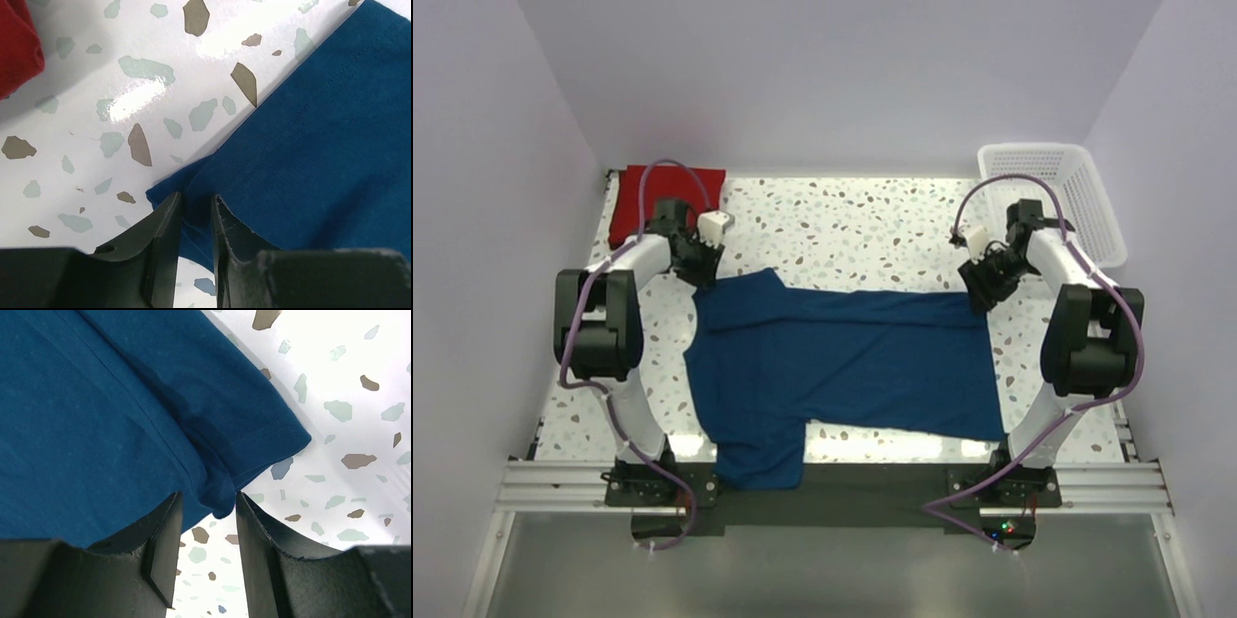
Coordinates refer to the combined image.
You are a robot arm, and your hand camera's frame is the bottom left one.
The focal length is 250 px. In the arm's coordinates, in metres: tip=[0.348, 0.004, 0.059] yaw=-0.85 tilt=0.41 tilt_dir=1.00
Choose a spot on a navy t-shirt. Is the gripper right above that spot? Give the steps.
Navy t-shirt: pixel (96, 406)
Spot straight below the gripper: (214, 469)
Gap right in the picture: about -0.088 m
Gap up in the picture: about 0.039 m
Picture right, in the arm's axes = (cos(yaw), sin(yaw)) = (cos(-0.85), sin(-0.85)) = (0.660, -0.751)
Picture up, in the arm's axes = (-sin(yaw), cos(yaw)) = (0.751, 0.660)
Move = gap right * picture right + gap up * picture up = -0.088 * (0.660, -0.751) + 0.039 * (0.751, 0.660) = (-0.029, 0.092) m
Target = tip + move = (0.348, 0.004) + (-0.029, 0.092) = (0.319, 0.096) m
Distance to move = sqrt((-0.029)^2 + 0.092^2) = 0.096 m
Lined up (within 0.02 m)? 0.096 >= 0.02, so no
